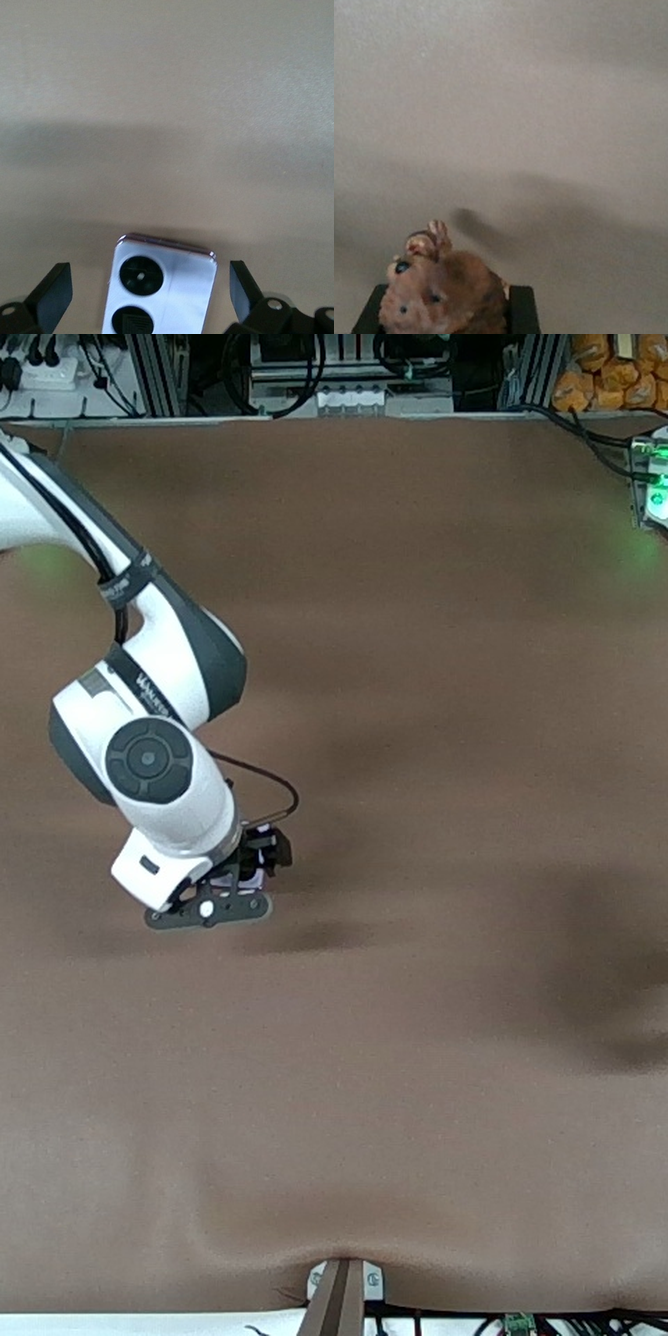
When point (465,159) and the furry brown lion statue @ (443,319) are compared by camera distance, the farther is point (465,159).
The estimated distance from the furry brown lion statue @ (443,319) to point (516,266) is 7.5cm.
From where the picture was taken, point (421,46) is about 17.9cm away.
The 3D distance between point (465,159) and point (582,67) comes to 5.3cm.
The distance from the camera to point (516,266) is 20.1cm.
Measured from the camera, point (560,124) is 18.0cm away.
